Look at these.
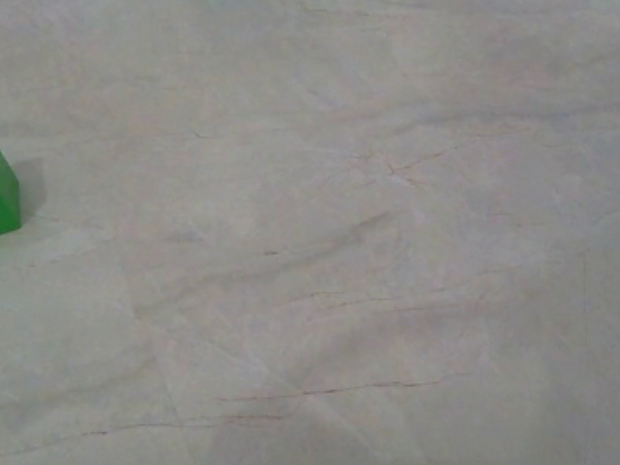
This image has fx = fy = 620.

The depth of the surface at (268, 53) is 12.4 inches.
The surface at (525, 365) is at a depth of 7.2 inches.
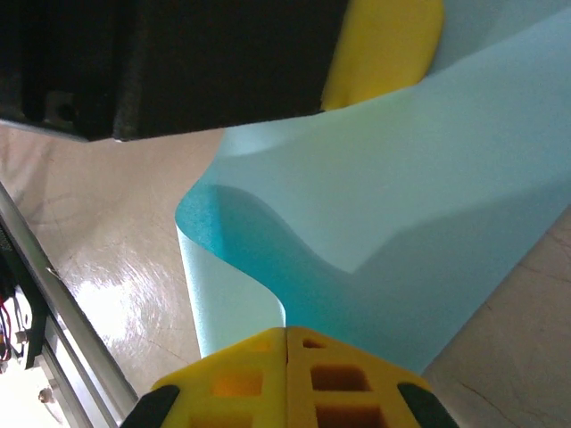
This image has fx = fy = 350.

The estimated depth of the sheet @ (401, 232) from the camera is 3.7 inches.
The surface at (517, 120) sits 3.0 inches from the camera.
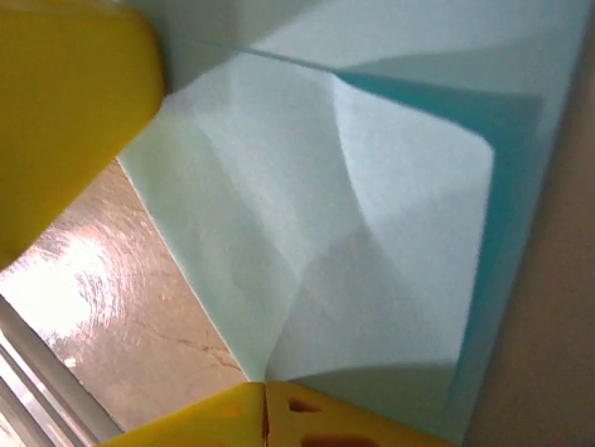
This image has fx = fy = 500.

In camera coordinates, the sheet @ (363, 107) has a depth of 2.4 inches.
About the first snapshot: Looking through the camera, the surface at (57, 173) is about 10.5 inches away.
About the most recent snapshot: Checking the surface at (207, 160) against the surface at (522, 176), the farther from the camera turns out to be the surface at (207, 160).
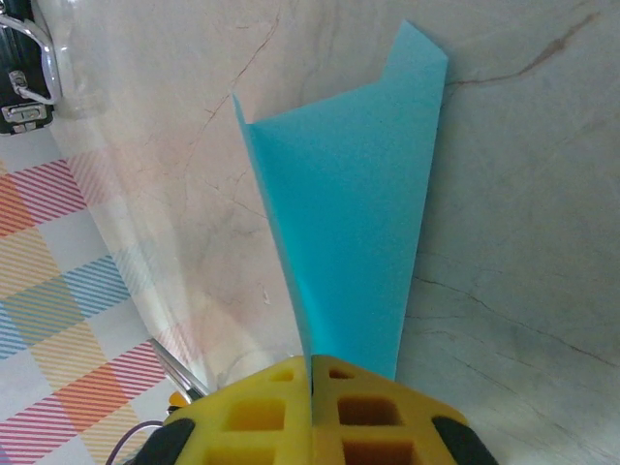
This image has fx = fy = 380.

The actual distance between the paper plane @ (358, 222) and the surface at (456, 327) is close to 1.5 inches.
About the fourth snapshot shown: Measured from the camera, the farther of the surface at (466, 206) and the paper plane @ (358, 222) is the paper plane @ (358, 222).
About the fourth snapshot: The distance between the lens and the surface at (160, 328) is 20.7 inches.
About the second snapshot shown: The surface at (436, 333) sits 3.5 inches from the camera.
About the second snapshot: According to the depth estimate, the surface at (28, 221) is 10.9 inches from the camera.
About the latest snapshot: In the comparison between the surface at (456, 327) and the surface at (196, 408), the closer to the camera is the surface at (196, 408).
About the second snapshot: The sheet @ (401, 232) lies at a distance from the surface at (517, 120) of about 1.4 inches.
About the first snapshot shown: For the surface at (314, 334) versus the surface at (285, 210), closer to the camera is the surface at (314, 334).
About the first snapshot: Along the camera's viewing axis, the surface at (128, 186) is 10.1 inches out.
